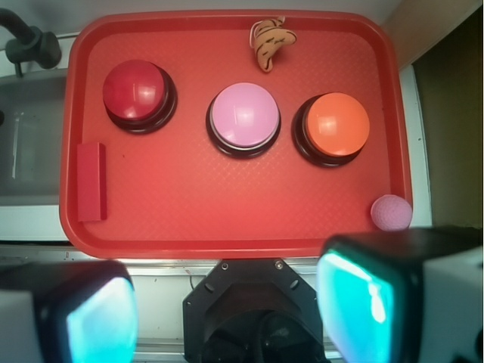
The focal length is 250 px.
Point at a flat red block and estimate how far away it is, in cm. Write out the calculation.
Position in the image: (91, 182)
Edge pixels: (91, 143), (91, 221)
Span in pixels = 221 - 143 = 78 px
Actual span ~ 8.9 cm
Depth = focal length * actual span / span in pixels = 250 * 8.9 / 78 = 28.5 cm
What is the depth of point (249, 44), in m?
0.308
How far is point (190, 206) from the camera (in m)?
0.289
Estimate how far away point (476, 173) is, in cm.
23.7
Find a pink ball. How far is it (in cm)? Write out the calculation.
Position in the image: (391, 212)
Edge pixels: (370, 212), (411, 212)
Span in pixels = 411 - 370 = 41 px
Actual span ~ 4.3 cm
Depth = focal length * actual span / span in pixels = 250 * 4.3 / 41 = 26.2 cm
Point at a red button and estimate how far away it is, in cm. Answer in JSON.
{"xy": [135, 88], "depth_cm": 26.3}
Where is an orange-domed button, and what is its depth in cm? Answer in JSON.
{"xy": [338, 125], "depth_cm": 26.3}
